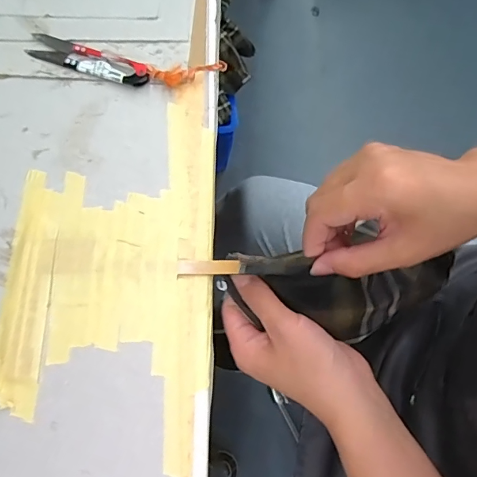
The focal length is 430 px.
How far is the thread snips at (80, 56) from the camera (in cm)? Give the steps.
Edge pixels: (35, 39), (148, 75)
True size ≈ 9.5 cm
Apparent size = √((148 - 35)² + (75 - 39)²) = 119 px
Depth = focal length × true size / apparent size = 430 × 9.5 / 119 = 34.3 cm
